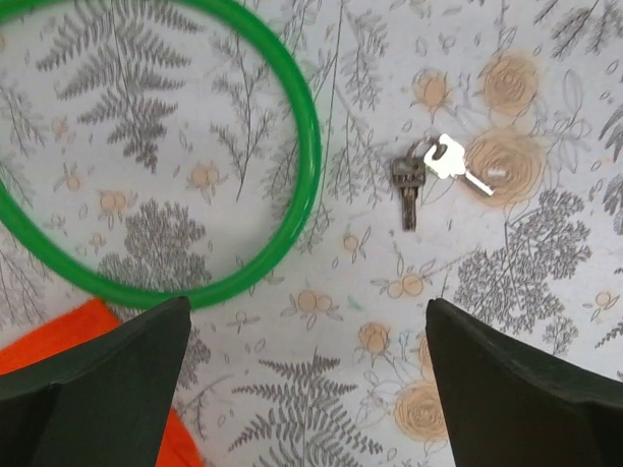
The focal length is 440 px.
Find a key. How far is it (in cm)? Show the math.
Position in the image: (406, 167)
Edges: (409, 158), (409, 230)
Span in pixels = 230 − 158 = 72 px
Physical span ≈ 3.9 cm
Depth = focal length × physical span ÷ span in pixels = 440 × 3.9 ÷ 72 = 23.8 cm
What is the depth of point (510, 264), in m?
0.24
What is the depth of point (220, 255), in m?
0.26
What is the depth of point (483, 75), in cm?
22.1
